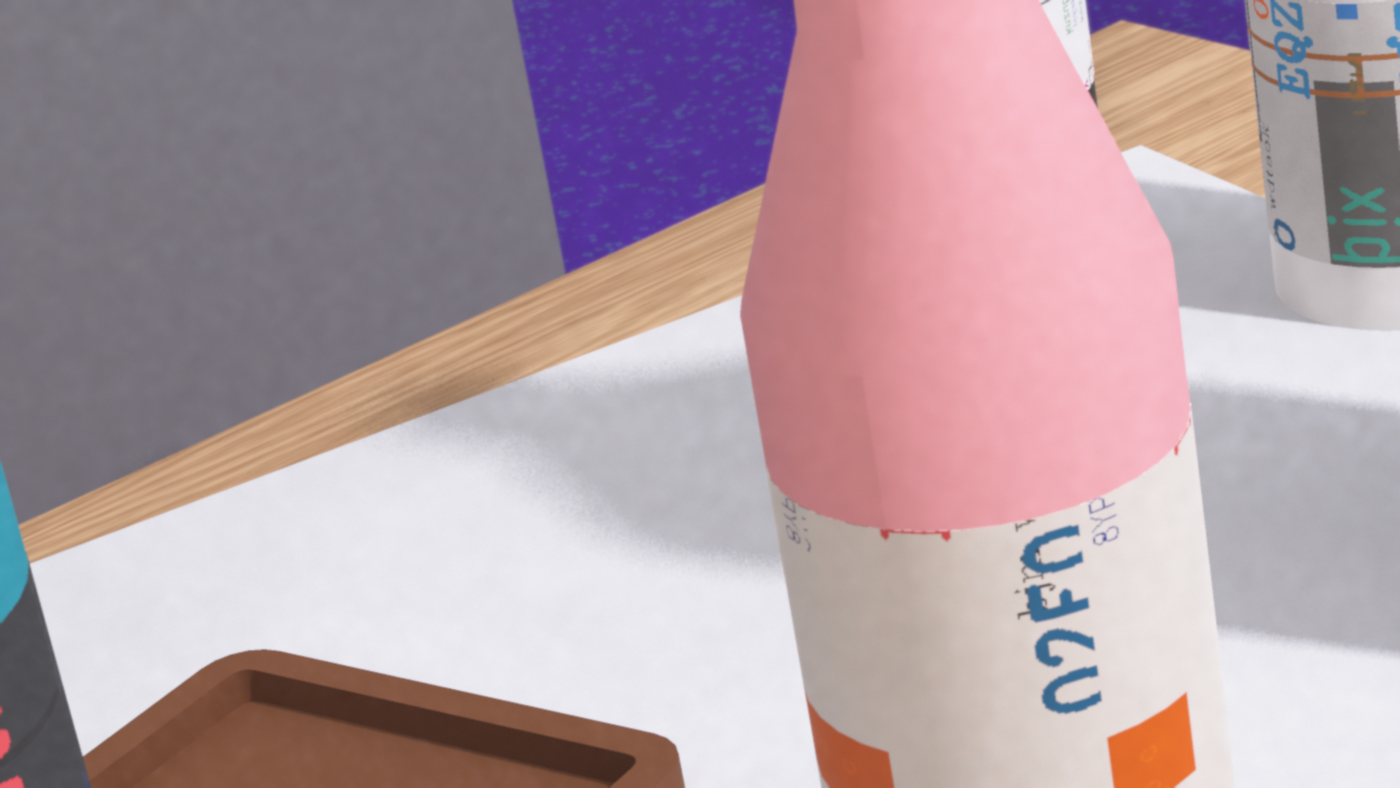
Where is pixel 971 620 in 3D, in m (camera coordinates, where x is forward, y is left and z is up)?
(0.480, -0.037, -0.030)

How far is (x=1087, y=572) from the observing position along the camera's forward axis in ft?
1.571

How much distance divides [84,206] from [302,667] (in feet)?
1.646

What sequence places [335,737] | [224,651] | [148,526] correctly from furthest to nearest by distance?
[148,526], [224,651], [335,737]

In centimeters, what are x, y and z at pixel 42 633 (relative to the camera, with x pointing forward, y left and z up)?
(49.4, 9.1, -3.3)

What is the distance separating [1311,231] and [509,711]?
0.722 feet

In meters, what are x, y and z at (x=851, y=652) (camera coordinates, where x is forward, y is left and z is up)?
(0.492, -0.021, -0.036)

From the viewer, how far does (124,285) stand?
1180 millimetres

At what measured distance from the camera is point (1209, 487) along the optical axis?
0.719 meters

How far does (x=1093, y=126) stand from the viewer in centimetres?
47.4

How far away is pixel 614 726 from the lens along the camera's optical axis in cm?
65.1

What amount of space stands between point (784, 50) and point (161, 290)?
1.936 metres

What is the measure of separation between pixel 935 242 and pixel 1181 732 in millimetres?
84

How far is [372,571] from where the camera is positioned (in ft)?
2.447

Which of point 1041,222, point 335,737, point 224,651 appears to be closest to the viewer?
point 1041,222

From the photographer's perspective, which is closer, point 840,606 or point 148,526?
point 840,606

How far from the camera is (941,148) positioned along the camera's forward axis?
46.1cm

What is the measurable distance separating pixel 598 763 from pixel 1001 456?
0.196m

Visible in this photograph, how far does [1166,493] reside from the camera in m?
0.485

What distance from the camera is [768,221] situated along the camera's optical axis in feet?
1.576

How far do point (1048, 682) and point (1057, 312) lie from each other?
0.053 m

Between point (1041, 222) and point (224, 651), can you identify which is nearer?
point (1041, 222)

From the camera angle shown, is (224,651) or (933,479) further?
(224,651)
